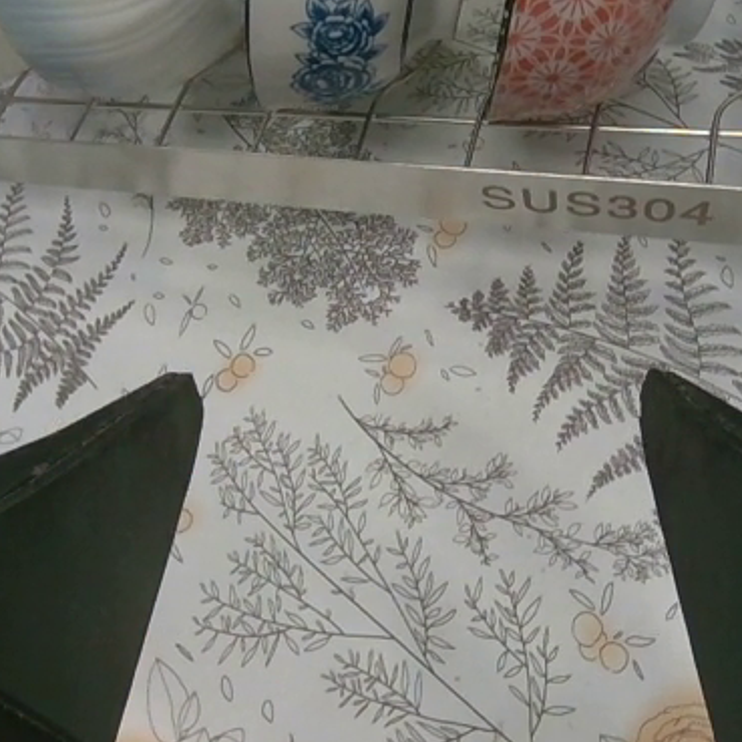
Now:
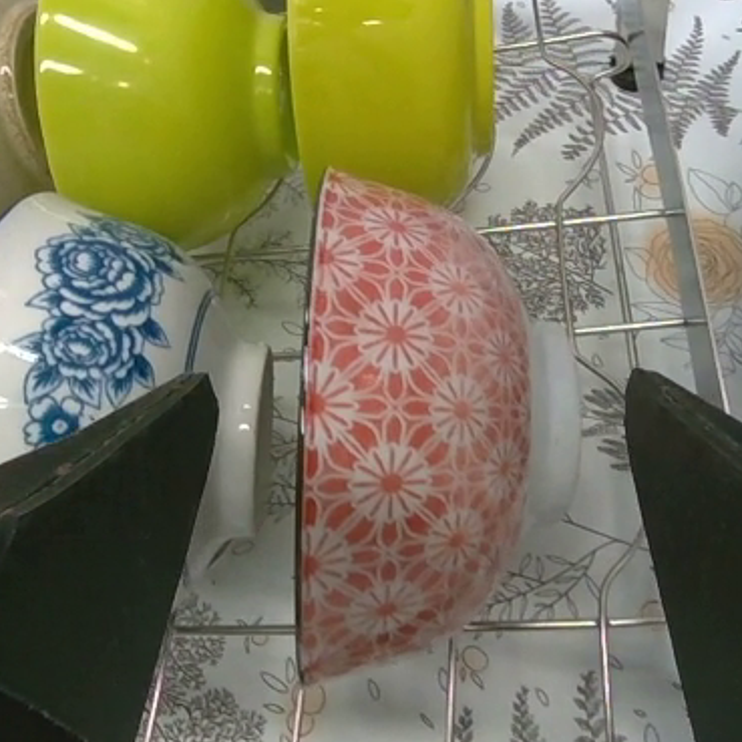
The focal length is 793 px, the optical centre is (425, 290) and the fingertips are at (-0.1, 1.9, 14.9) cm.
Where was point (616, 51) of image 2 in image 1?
out of view
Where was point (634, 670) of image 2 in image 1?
[721, 231]
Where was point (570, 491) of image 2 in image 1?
[705, 10]
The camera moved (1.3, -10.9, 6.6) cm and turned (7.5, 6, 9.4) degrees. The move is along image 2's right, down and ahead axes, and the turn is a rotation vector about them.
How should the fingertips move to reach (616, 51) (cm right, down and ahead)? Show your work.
Same point in image 1: out of view, so can't triangulate
Depth ≈ 34.9 cm
Right of the camera = (x - centre x) * depth / focal length = (616 - 425) * 34.9 / 793 = 8.4 cm
Down from the camera = (y - centre y) * depth / focal length = (51 - 290) * 34.9 / 793 = -10.5 cm
Offset = (right, down, depth) - fingertips = (8.4, -10.5, 34.9) - (-0.1, 1.9, 14.9) = (8.5, -12.4, 20.0) cm
Would closing now pinch that exact spot? no
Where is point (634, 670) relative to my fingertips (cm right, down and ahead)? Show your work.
Same point in image 1: (721, 231)
Lens distortion: small
Corrected for the turn = (721, 231) rotated by (-7.5, -6, -9.4) degrees = (624, 296)
Disparity in y = 296 - 670 = -374 px
Pixels from centre = 296 - 290 = 6 px
Depth = (focal length * move down - pixels from centre * move ahead) / disparity = (793 * (-10.9) - 6 * 6.6) / (-374) = (-8643.7 - 39.6) / (-374) = -8683.3 / (-374) = 23.2 cm
Right of the camera = (x - centre x) * depth / focal length = (634 - 425) * 23.2 / 793 = 6.1 cm
Down from the camera = (y - centre y) * depth / focal length = (670 - 290) * 23.2 / 793 = 11.1 cm
Offset = (right, down, depth) - fingertips = (6.1, 11.1, 23.2) - (-0.1, 1.9, 14.9) = (6.2, 9.2, 8.3) cm
Would closing now pinch that exact spot? no
